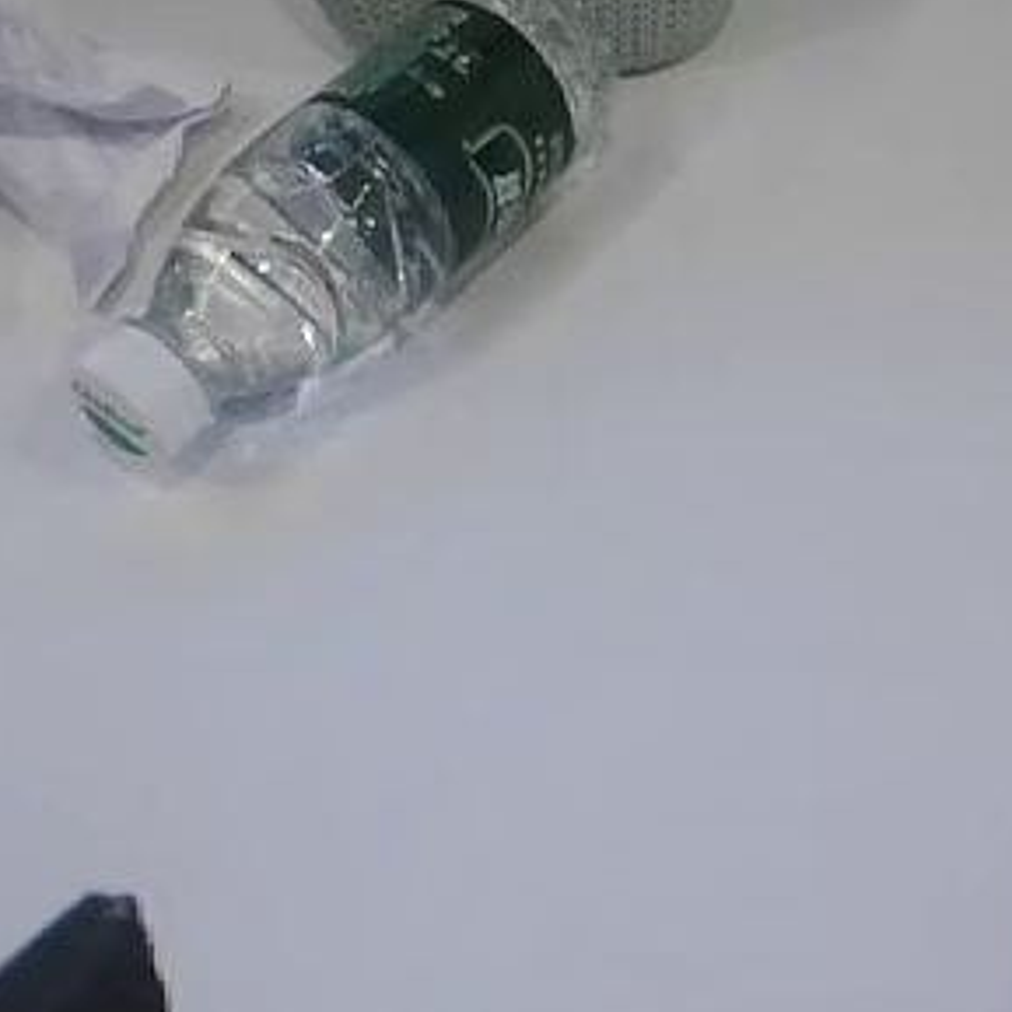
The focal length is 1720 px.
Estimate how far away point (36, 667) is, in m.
0.409
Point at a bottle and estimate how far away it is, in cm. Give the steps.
Position in the image: (397, 180)
Endpoints: (266, 134), (415, 316)
Size in pixels = sqrt((415 - 266)^2 + (316 - 134)^2) = 235 px
Physical size: about 5.8 cm
Distance from the camera = focal length * physical size / size in pixels = 1720 * 5.8 / 235 = 42.5 cm
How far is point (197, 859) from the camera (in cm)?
37.5
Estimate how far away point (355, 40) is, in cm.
53.6
